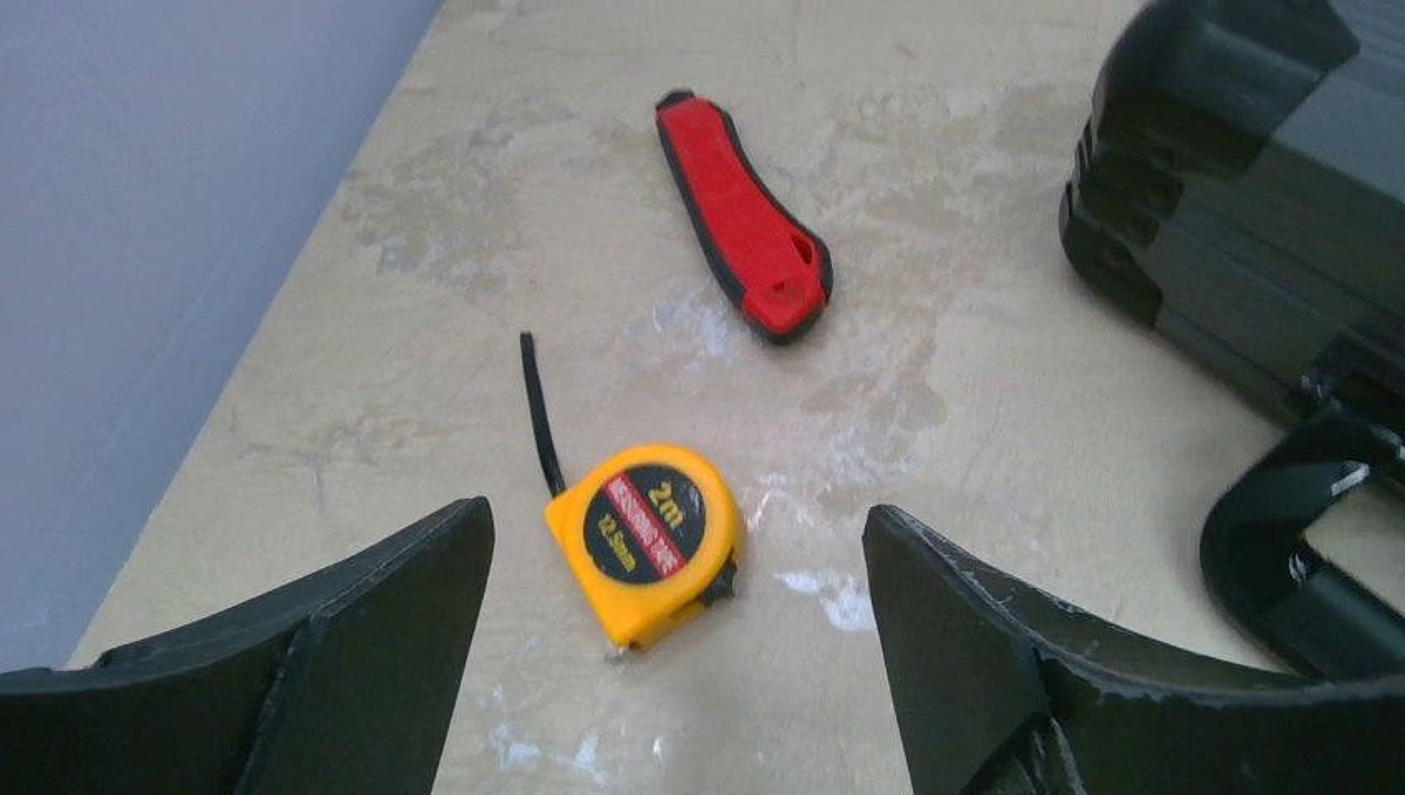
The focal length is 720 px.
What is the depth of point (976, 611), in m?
0.089
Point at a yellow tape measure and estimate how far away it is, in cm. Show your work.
Position in the image: (646, 520)
Endpoints: (545, 511), (669, 444)
Apparent size = √((669 - 545)² + (511 - 444)²) = 141 px
Physical size ≈ 4.7 cm
Distance = focal length · physical size / apparent size = 720 · 4.7 / 141 = 24.0 cm
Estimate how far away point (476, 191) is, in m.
0.348
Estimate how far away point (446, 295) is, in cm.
31.9
